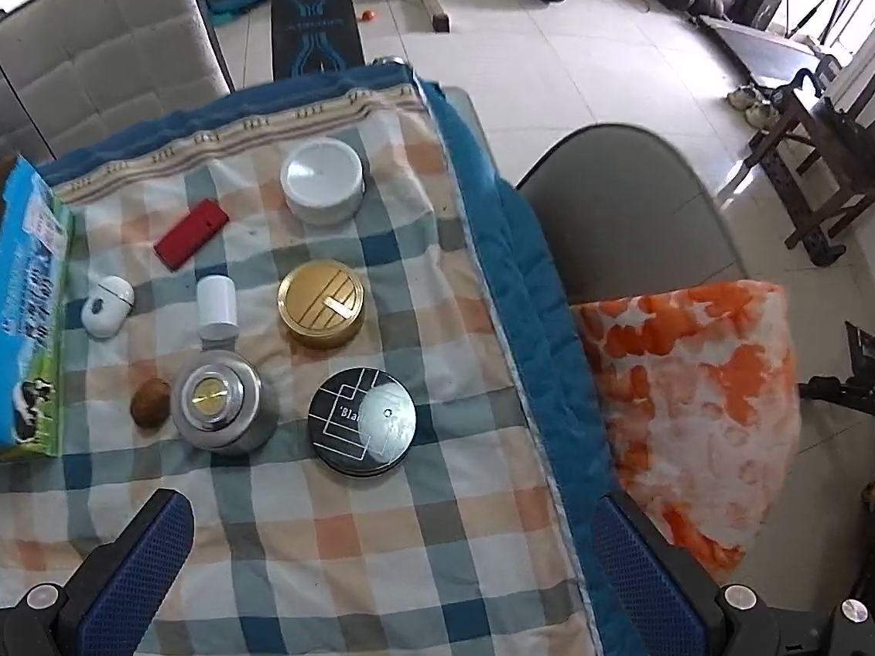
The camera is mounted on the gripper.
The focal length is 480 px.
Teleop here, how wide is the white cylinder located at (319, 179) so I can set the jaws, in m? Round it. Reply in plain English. The width of the white cylinder located at (319, 179) is 0.06 m.
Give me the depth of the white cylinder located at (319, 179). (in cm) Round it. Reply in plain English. The white cylinder located at (319, 179) has a depth from the camera of 35 cm.
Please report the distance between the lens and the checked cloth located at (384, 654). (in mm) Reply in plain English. The estimated depth of the checked cloth located at (384, 654) from the camera is 274 mm.
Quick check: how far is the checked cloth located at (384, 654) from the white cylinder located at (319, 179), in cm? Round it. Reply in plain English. The distance separating the checked cloth located at (384, 654) and the white cylinder located at (319, 179) is roughly 35 cm.
